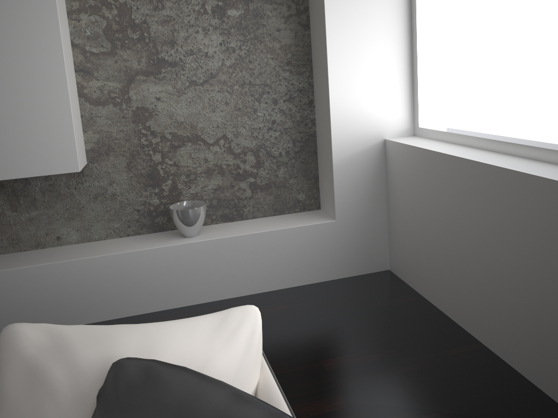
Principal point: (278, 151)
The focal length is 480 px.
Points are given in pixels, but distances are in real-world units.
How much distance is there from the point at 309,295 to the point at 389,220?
27.7 inches

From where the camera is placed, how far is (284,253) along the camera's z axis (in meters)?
2.95

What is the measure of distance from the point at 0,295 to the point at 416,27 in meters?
2.80

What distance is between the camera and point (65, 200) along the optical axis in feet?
9.38

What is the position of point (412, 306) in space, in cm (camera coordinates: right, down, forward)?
(74, 86, 266)

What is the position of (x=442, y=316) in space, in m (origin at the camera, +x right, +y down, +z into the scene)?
(0.86, 0.87, 2.53)

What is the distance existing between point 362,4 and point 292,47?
51 cm

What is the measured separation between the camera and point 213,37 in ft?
9.66

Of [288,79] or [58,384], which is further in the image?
[288,79]

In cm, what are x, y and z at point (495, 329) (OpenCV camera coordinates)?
(97, 80, 216)

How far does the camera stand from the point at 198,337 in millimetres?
1020

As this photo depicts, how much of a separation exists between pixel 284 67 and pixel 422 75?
2.82 feet

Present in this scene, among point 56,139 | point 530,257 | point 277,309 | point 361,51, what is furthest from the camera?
point 361,51

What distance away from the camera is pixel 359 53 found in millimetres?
2898

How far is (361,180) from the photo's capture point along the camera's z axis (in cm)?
301

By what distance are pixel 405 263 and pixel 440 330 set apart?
1.87 ft

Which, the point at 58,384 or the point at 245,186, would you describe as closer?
the point at 58,384

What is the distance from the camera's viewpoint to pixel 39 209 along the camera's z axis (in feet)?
9.28

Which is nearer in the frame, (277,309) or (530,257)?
(530,257)

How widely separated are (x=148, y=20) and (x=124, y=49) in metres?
0.22

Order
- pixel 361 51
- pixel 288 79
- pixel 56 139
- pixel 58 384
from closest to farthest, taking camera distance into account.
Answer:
pixel 58 384
pixel 56 139
pixel 361 51
pixel 288 79

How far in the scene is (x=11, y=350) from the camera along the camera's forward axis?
38.1 inches

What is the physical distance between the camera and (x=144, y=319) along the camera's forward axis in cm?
272
